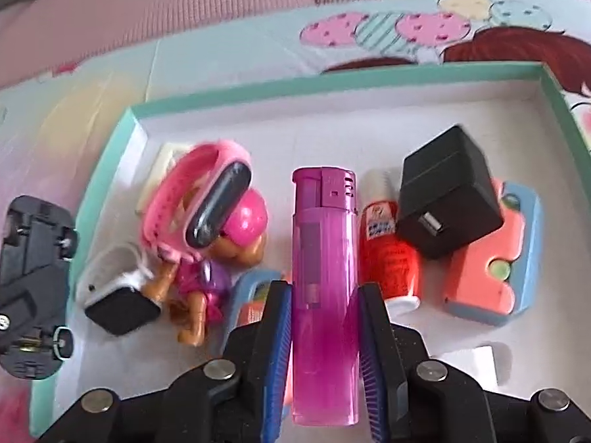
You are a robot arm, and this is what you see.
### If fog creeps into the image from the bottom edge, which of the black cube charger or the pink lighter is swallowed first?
the pink lighter

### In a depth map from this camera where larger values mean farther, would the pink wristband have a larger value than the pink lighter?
yes

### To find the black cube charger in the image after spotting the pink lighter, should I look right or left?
right

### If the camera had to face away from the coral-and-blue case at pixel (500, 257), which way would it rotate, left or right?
left

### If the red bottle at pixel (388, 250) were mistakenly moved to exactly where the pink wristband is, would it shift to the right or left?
left

